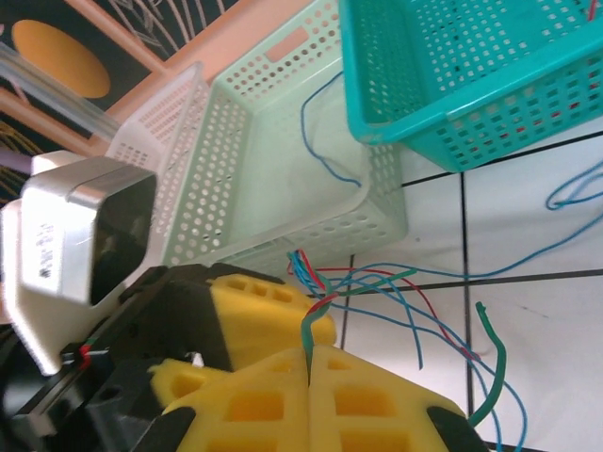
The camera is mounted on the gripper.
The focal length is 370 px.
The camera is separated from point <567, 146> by 0.261 m.
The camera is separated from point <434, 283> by 0.278 m.
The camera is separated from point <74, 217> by 0.110 m.
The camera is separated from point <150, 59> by 0.693 m.
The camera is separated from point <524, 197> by 0.264 m.
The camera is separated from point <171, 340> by 0.174 m.
